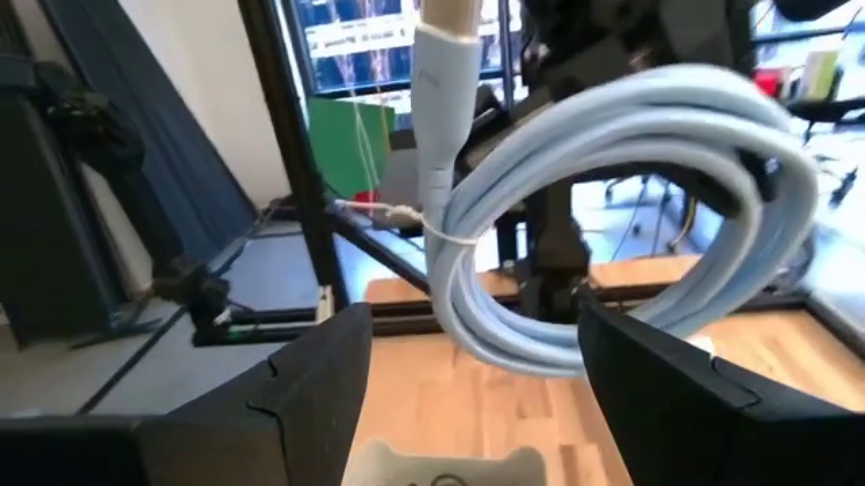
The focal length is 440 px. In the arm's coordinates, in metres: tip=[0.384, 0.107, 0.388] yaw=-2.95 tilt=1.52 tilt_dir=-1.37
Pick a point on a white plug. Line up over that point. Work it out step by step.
White plug: at (439, 81)
Going straight down, the gripper lands: below the picture
Error right in the picture ~ -0.002 m
Error up in the picture ~ 0.024 m
Picture right, in the arm's axes = (cos(yaw), sin(yaw)) = (cos(-2.95), sin(-2.95)) = (-0.982, -0.190)
Picture up, in the arm's axes = (-sin(yaw), cos(yaw)) = (0.190, -0.982)
Move = error right * picture right + error up * picture up = -0.002 * (-0.982, -0.190) + 0.024 * (0.190, -0.982) = (0.007, -0.023) m
New position = tip + move = (0.384, 0.107) + (0.007, -0.023) = (0.391, 0.084) m
Length of the move = sqrt(0.007**2 + (-0.023)**2) = 0.024 m
Lined up already (within 0.02 m)? 0.024 >= 0.02, so no
